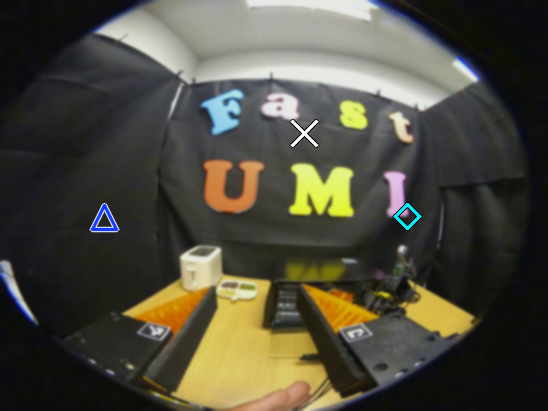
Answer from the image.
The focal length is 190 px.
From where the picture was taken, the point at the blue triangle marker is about 0.501m away.
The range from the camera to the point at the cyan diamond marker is 0.843m.
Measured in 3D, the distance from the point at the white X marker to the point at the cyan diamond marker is 0.787m.
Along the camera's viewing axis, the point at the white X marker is 0.896m out.
